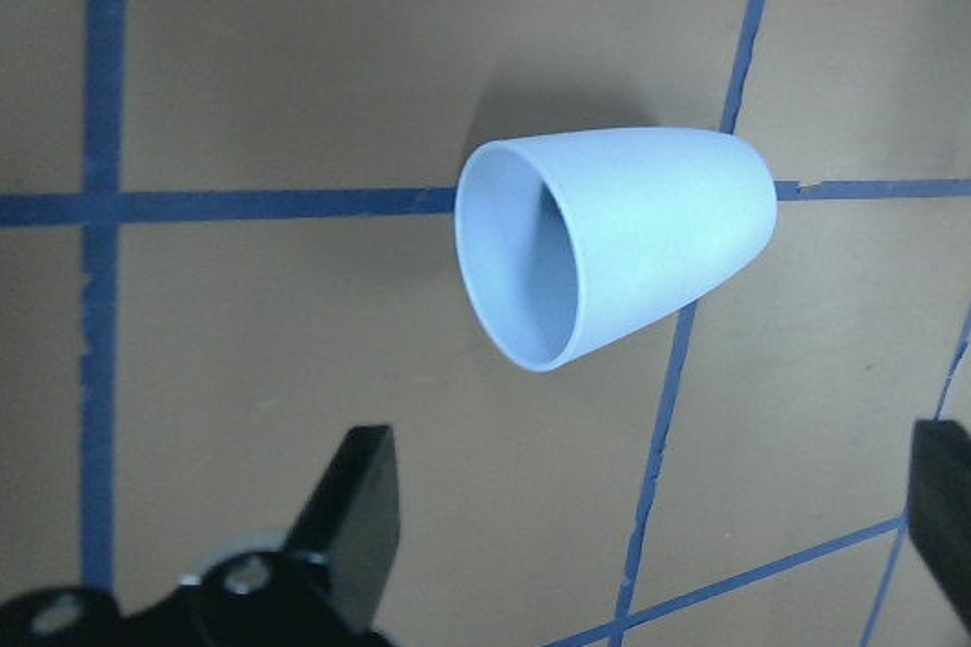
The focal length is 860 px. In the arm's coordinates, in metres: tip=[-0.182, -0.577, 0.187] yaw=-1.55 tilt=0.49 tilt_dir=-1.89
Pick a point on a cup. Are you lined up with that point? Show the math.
Cup: pixel (589, 233)
Going straight down, the gripper lands at: (402, 176)
Gap right in the image: about 0.042 m
Gap up in the image: about -0.006 m
Image right, in the arm's axes = (cos(yaw), sin(yaw)) = (cos(-1.55), sin(-1.55)) = (0.021, -1.000)
Image up, in the arm's axes = (-sin(yaw), cos(yaw)) = (1.000, 0.021)
Move = gap right * image right + gap up * image up = 0.042 * (0.021, -1.000) + (-0.006) * (1.000, 0.021) = (-0.005, -0.042) m
Target = tip + move = (-0.182, -0.577) + (-0.005, -0.042) = (-0.187, -0.619) m
Length of the move = sqrt((-0.005)^2 + (-0.042)^2) = 0.042 m
Lined up (within 0.02 m)? 0.042 >= 0.02, so no
